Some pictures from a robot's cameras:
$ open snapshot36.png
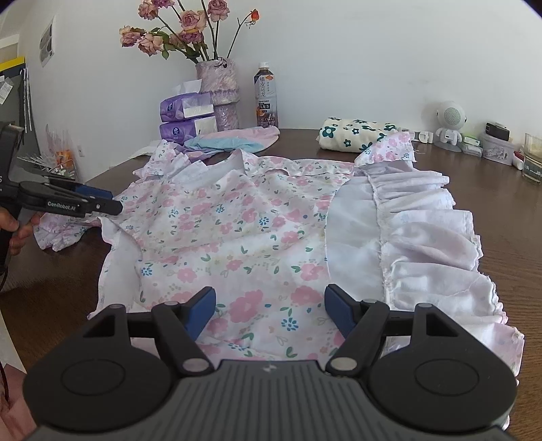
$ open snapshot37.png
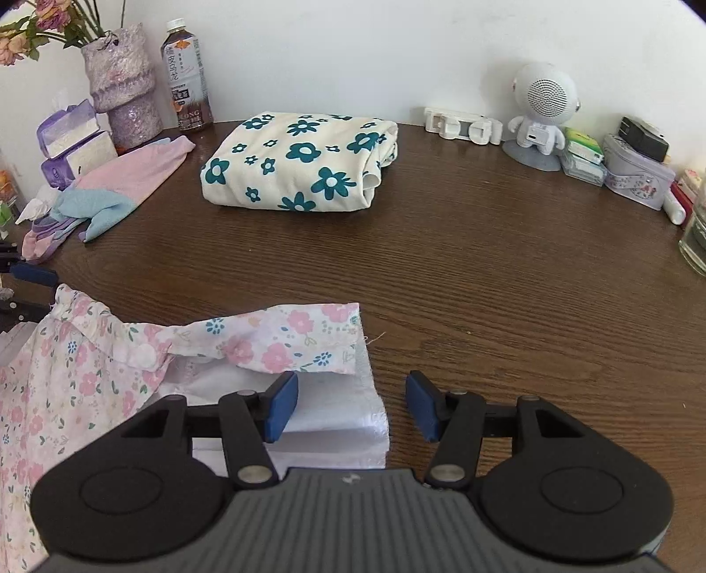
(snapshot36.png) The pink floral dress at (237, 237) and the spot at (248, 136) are 43.5 cm apart.
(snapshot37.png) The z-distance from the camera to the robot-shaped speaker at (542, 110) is 29.1 cm.
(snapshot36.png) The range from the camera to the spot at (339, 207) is 26.0 cm.
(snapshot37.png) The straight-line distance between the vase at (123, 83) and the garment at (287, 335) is 56.4 cm.
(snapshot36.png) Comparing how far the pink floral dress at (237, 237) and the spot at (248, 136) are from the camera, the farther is the spot at (248, 136).
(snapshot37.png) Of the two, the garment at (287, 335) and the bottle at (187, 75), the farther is the bottle.
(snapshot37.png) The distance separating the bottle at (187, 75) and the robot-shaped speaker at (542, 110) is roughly 50.7 cm.
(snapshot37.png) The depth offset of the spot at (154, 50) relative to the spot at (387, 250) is 14.6 cm.
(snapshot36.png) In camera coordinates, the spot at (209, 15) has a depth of 49.2 cm.
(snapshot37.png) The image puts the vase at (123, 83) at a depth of 36.9 cm.
